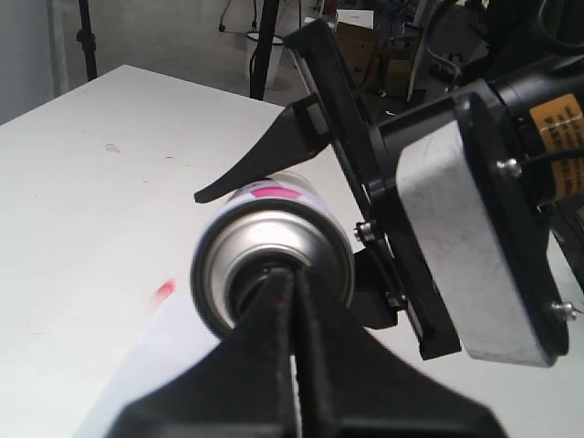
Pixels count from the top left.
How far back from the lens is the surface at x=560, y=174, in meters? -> Roughly 0.156 meters
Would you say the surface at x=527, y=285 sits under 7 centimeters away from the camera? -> No
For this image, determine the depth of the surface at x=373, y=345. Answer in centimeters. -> Roughly 7.9 centimeters
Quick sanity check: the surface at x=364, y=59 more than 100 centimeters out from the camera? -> Yes
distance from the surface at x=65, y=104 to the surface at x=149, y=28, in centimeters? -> Roughly 361.1 centimeters
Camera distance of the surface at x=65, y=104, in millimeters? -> Roughly 630 millimeters
